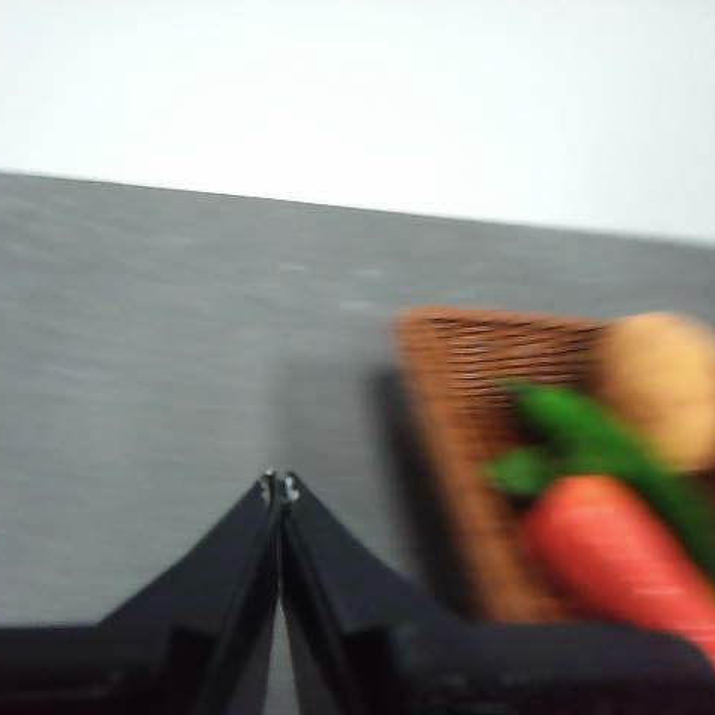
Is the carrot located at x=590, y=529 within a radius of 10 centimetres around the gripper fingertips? no
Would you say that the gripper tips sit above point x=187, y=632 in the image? yes
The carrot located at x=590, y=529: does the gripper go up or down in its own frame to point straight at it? down
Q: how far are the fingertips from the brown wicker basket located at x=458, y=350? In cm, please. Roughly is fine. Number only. 29
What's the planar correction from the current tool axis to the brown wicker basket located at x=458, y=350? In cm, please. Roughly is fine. right 10 and down 6
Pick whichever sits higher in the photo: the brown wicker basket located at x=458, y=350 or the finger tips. the brown wicker basket located at x=458, y=350
